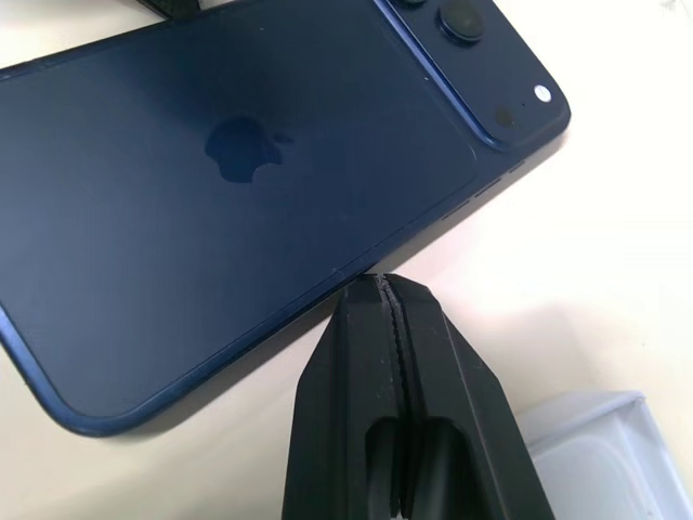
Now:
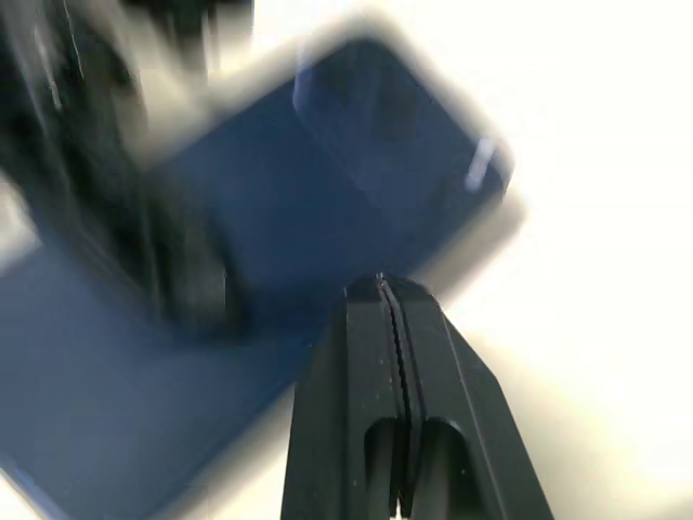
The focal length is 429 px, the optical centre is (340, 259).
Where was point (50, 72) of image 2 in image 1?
out of view
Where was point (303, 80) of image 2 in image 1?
out of view
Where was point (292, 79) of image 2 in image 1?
out of view
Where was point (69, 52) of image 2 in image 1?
out of view
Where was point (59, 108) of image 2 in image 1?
out of view
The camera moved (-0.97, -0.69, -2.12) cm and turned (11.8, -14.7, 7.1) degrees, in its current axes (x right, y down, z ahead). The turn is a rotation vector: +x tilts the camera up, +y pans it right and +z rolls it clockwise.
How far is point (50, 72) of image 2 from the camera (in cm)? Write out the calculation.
Match in image 1: out of view, so can't triangulate
Estimated depth ~ 8.9 cm
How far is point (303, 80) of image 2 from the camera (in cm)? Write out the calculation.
Match in image 1: out of view, so can't triangulate
Estimated depth ~ 13.5 cm
